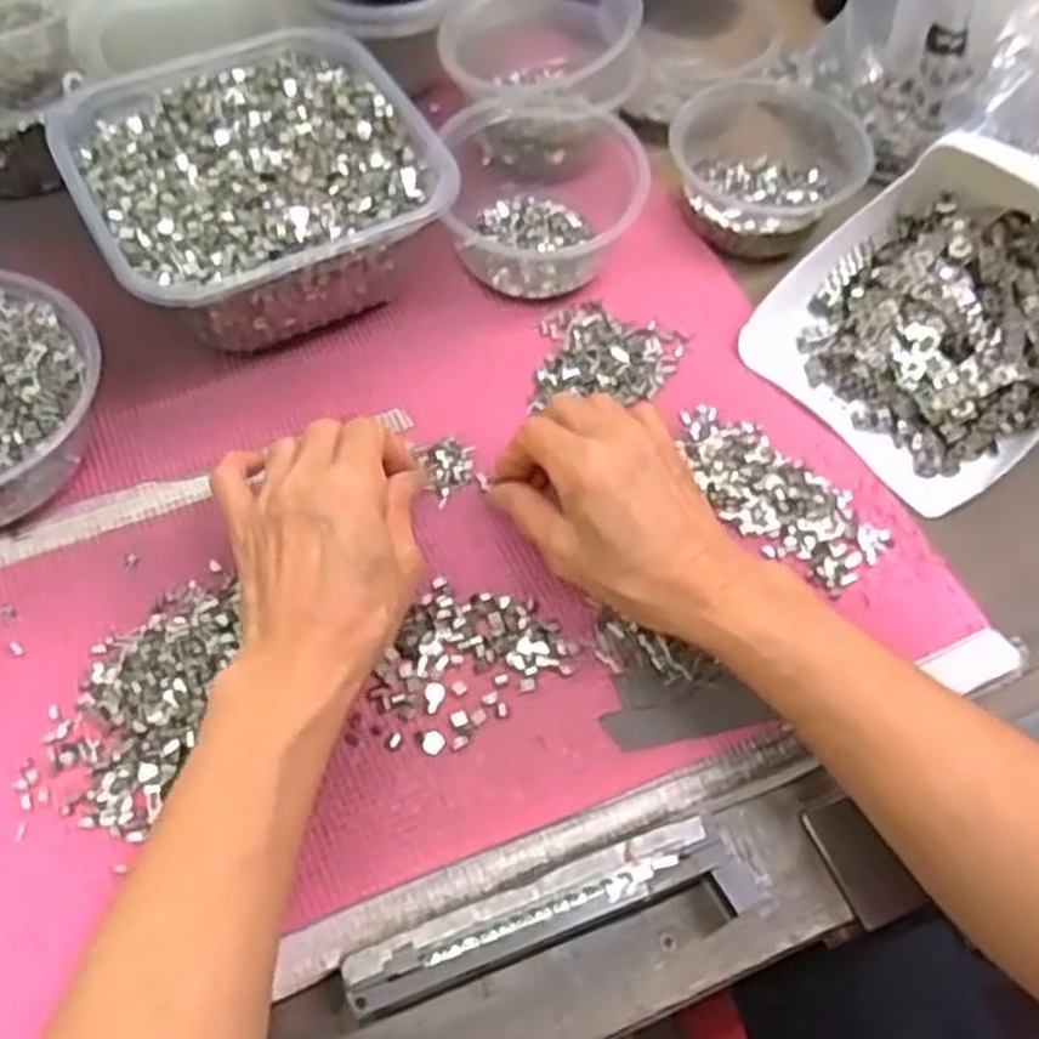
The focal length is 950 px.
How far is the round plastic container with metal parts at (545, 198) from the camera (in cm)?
53.7
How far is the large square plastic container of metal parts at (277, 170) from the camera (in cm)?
51.2
